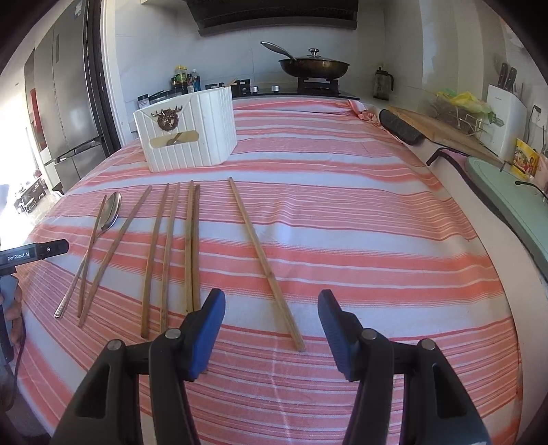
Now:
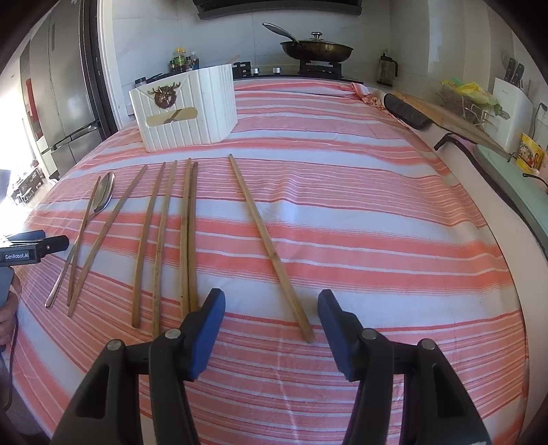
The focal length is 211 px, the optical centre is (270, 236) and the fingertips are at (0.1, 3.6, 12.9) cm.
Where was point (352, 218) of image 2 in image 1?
[343, 238]
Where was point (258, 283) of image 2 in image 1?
[255, 299]
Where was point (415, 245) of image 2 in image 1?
[403, 261]
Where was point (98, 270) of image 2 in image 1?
[107, 285]
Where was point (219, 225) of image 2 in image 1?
[220, 246]
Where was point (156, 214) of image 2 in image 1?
[161, 234]
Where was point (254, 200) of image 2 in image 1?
[252, 222]
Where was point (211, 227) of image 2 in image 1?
[213, 248]
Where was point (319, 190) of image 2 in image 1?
[312, 211]
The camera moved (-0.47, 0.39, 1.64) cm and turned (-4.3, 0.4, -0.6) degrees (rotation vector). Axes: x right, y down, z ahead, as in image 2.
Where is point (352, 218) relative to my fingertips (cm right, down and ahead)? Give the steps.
Same point in image 1: (343, 238)
Lens distortion: too large to triangulate
Depth ≈ 17.4 cm
Right of the camera ≈ 7.2 cm
Down from the camera ≈ -1.6 cm
From the fingertips = (right, down, depth) - fingertips = (7.2, -1.6, 17.4) - (0.1, 3.6, 12.9) = (7.1, -5.2, 4.5) cm
Between the fingers? no
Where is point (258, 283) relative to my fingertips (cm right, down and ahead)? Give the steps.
Same point in image 1: (255, 299)
Lens distortion: small
Corrected for the turn = (255, 299) rotated by (4.3, -0.4, 0.6) degrees = (253, 282)
Shift in x = 253 - 258 = -5 px, too small to triangulate
Depth ≈ 13.6 cm
Right of the camera = (x - centre x) × depth / focal length = (258 - 270) × 13.6 / 211 = -0.8 cm
Down from the camera = (y - centre y) × depth / focal length = (283 - 236) × 13.6 / 211 = 3.0 cm
From the fingertips = (right, down, depth) - fingertips = (-0.8, 3.0, 13.6) - (0.1, 3.6, 12.9) = (-0.9, -0.6, 0.7) cm
Between the fingers? maybe
